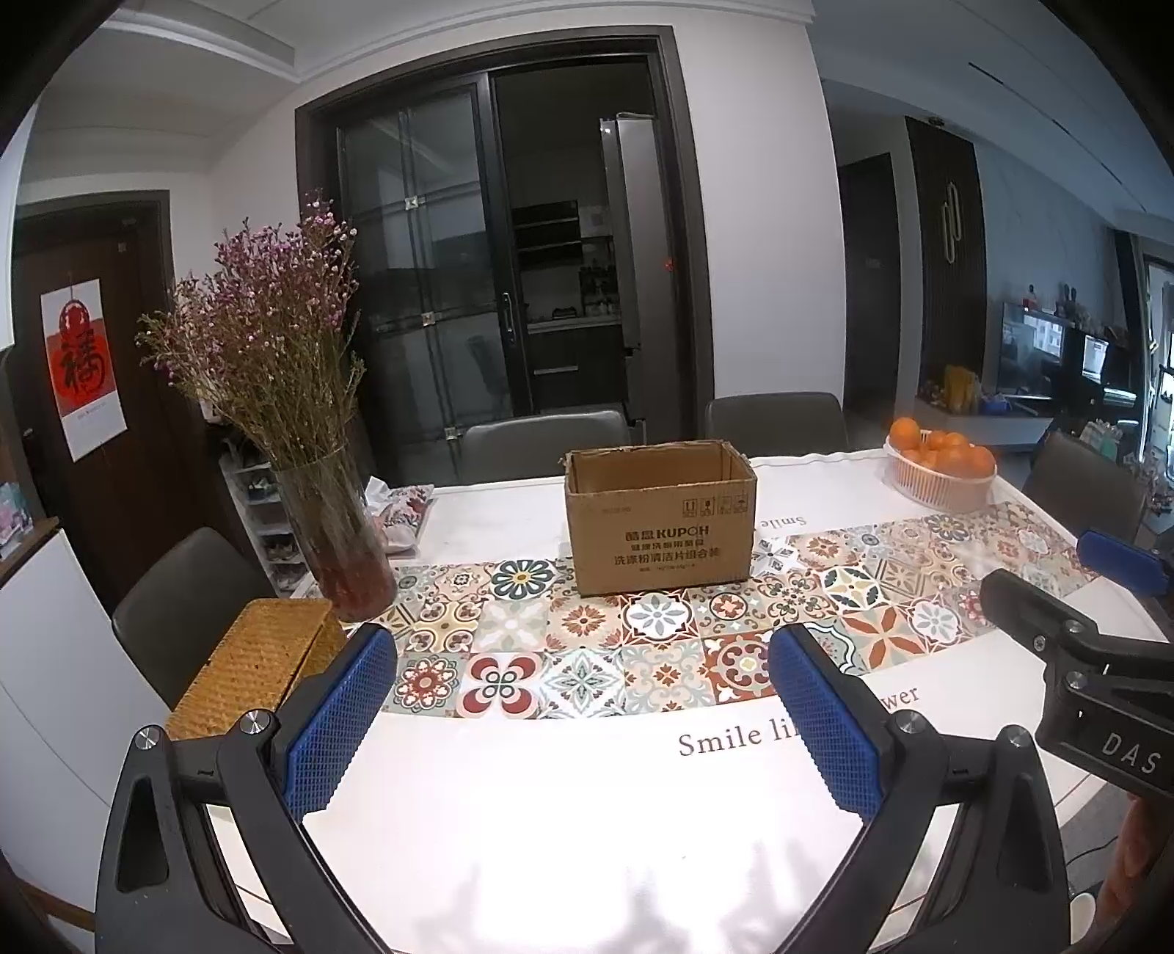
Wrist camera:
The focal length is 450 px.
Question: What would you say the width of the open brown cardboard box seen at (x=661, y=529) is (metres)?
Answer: 0.230 m

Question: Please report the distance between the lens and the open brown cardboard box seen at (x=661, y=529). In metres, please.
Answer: 0.536 m

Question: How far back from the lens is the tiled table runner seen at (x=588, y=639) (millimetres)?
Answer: 522 mm

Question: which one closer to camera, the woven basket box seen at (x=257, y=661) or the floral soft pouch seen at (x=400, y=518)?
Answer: The woven basket box

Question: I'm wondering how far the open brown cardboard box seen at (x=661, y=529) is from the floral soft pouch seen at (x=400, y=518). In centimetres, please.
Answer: 46.4 cm

